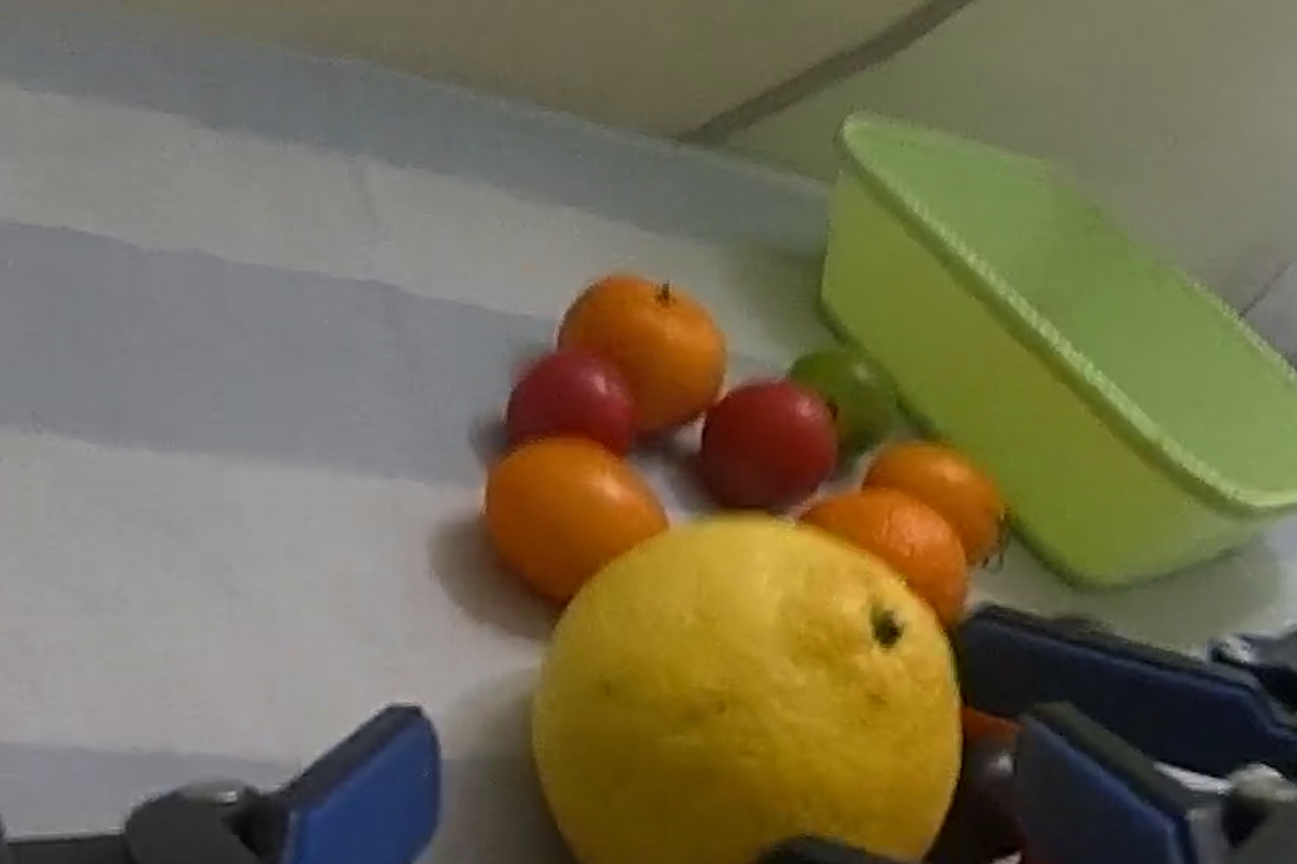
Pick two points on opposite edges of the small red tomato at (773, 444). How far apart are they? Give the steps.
Real size ≈ 2.8 cm
Edge pixels: (700, 444), (837, 444)
Size in pixels = 837 - 700 = 137 px
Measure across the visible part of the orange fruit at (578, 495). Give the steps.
Real size ≈ 2.6 cm
Edge pixels: (498, 555), (625, 462)
Size in pixels = √((625 - 498)² + (555 - 462)²) = 157 px
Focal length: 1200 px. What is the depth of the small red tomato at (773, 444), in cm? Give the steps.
Distance from the camera = focal length × real size / size in pixels = 1200 × 2.8 / 137 = 24.5 cm
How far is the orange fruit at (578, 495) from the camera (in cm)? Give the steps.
Distance from the camera = focal length × real size / size in pixels = 1200 × 2.6 / 157 = 19.9 cm
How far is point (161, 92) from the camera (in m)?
0.267
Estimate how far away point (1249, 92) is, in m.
0.525
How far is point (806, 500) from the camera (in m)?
0.252
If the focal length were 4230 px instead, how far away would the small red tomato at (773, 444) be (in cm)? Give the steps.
Distance from the camera = focal length × real size / size in pixels = 4230 × 2.8 / 137 = 86.5 cm
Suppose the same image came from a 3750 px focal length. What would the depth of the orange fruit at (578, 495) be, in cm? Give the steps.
Distance from the camera = focal length × real size / size in pixels = 3750 × 2.6 / 157 = 62.1 cm
